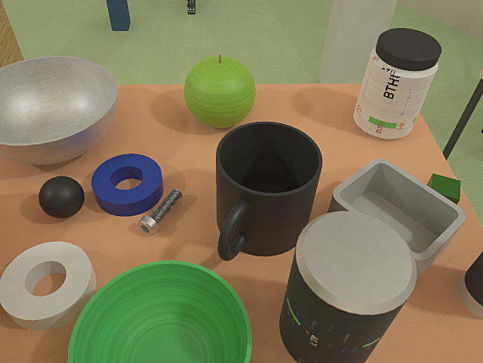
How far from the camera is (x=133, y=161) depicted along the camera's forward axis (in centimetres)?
43.6

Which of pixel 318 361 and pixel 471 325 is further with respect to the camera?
pixel 471 325

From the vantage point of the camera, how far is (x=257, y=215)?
0.344 meters

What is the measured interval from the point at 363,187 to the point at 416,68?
0.131 metres

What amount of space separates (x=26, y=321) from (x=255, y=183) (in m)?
0.237

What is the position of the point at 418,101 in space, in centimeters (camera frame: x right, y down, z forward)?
(19.1, -8.6, 46.1)

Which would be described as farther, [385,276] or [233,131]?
[233,131]

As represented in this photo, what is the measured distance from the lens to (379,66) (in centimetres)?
44.5

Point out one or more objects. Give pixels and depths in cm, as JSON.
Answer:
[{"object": "tray", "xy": [401, 208], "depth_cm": 42.3}]

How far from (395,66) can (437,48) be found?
0.048 meters

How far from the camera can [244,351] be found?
290 millimetres

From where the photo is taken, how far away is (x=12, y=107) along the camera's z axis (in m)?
0.482

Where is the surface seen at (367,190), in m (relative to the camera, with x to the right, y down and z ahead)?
(0.129, 0.009, 0.439)

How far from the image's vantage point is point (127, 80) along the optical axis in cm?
208.3

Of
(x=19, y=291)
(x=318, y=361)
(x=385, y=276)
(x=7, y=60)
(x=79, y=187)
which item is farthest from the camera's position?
(x=7, y=60)

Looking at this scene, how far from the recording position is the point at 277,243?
0.374 metres

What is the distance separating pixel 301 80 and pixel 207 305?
6.332 ft

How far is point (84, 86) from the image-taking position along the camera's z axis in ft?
1.643
